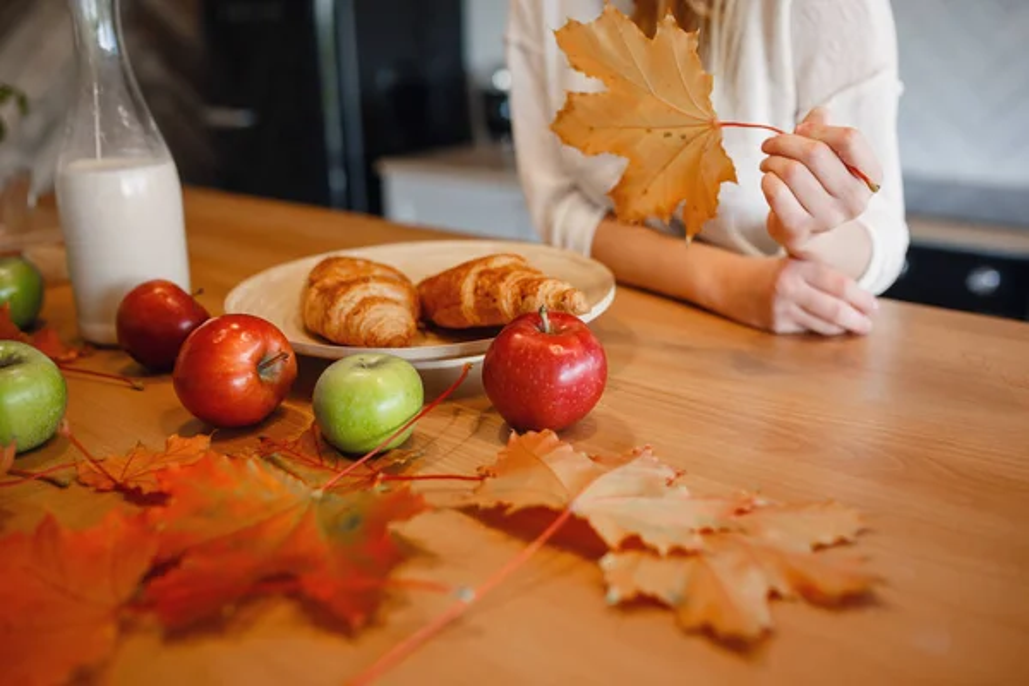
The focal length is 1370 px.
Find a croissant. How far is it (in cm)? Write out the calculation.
Location: (494, 292)
Edges: (419, 297), (578, 290)
Apparent size = √((578 - 419)² + (297 - 290)²) = 159 px
True size ≈ 10.8 cm
Depth = focal length · true size / apparent size = 1370 · 10.8 / 159 = 93.1 cm
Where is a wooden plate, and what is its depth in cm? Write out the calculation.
Location: (414, 264)
Edges: (225, 309), (613, 275)
Apparent size = √((613 - 225)² + (309 - 275)²) = 389 px
True size ≈ 28.9 cm
Depth = focal length · true size / apparent size = 1370 · 28.9 / 389 = 101.8 cm
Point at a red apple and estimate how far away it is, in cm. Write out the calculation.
Location: (234, 371)
Edges: (175, 393), (292, 349)
Apparent size = √((292 - 175)² + (393 - 349)²) = 125 px
True size ≈ 7.5 cm
Depth = focal length · true size / apparent size = 1370 · 7.5 / 125 = 82.2 cm
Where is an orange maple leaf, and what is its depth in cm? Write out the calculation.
Location: (273, 539)
Edges: (160, 539), (400, 549)
Apparent size = √((400 - 160)² + (549 - 539)²) = 240 px
True size ≈ 12.1 cm
Depth = focal length · true size / apparent size = 1370 · 12.1 / 240 = 69.1 cm
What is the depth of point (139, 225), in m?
0.993
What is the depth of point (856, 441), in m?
0.814
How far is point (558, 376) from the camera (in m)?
0.800
